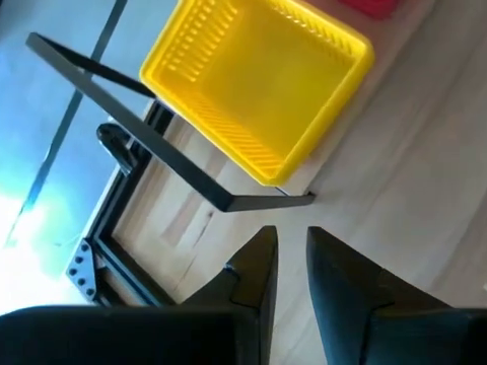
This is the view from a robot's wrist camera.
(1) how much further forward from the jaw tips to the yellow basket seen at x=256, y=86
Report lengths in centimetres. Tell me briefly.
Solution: Estimated 21.9 centimetres.
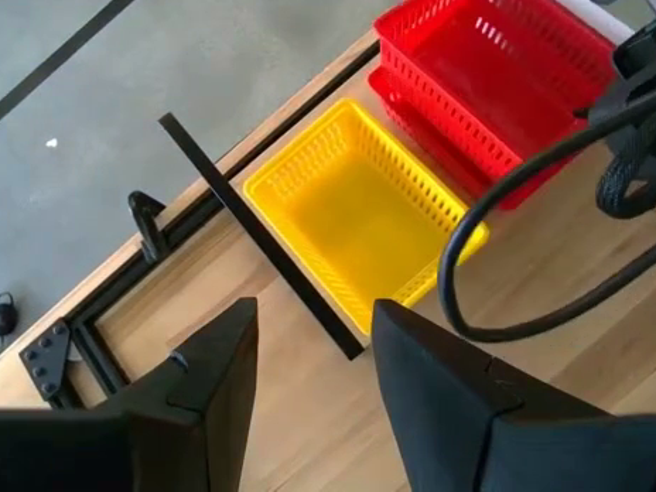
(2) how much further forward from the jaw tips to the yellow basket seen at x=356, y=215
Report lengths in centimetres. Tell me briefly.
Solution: Estimated 28.9 centimetres.
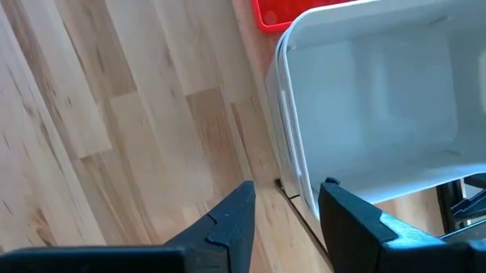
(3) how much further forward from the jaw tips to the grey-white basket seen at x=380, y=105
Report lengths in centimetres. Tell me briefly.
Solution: Estimated 18.1 centimetres.
